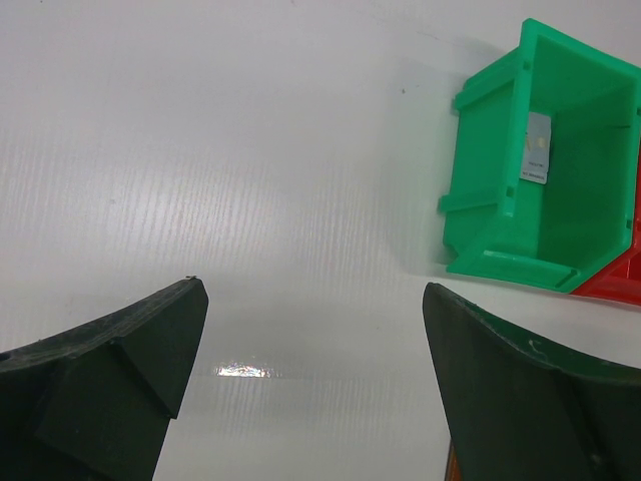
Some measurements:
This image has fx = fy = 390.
Compared to the point at (41, 213), how much farther from the lens is the point at (309, 106) (centimetres)? Round it.
5 cm.
Could you check which is nearer to the camera, the point at (606, 103) or the point at (564, 447)?
The point at (564, 447).
How much is the distance from the point at (309, 106) to the point at (335, 43) (centimetres)? Round it.
6 cm.
From where this photo was taken, how far away is the point at (334, 432) (centimetres)? Round it.
29 cm.
What is the true 3D distance from the point at (334, 432) to the point at (432, 46) (centimetres)? Round it.
32 cm.
does the camera sit more than 10 cm from the point at (335, 43)
Yes.
